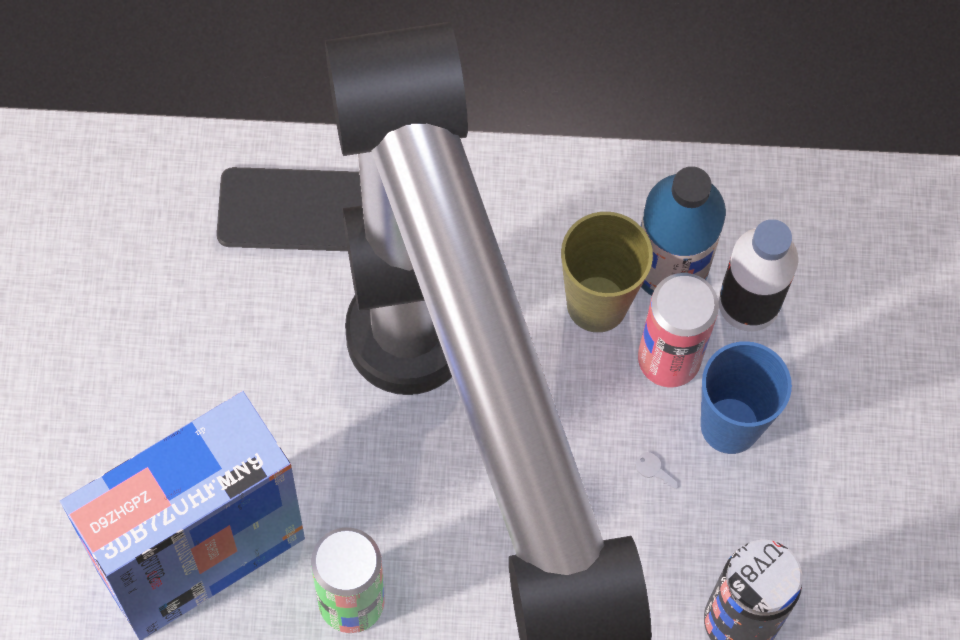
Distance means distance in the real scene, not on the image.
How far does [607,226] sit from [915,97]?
1039mm

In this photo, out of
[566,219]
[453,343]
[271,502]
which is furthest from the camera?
[566,219]

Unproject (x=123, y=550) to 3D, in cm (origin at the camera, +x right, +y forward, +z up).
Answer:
(-25.5, 169.2, -16.5)

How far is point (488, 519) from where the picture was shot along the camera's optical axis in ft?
6.320

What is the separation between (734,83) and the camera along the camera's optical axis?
9.343 ft

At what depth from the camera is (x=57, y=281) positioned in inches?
78.33

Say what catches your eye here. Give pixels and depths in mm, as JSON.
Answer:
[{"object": "can", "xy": [348, 579], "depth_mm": 1769}, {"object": "bottle", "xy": [682, 225], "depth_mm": 1867}]

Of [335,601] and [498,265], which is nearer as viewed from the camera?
[498,265]

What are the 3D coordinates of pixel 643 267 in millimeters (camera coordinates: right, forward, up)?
(132, 1908, 42)

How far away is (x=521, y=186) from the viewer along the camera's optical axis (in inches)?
79.86

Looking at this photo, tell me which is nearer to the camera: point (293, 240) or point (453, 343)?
point (453, 343)

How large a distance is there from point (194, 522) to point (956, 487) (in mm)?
643

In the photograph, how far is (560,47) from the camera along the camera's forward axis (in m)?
2.859

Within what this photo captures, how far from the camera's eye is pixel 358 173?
6.629 ft

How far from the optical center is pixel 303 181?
2017 millimetres

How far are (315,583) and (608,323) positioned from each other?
13.60 inches

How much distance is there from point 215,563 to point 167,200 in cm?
35.4

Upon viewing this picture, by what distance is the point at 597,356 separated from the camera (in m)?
1.977
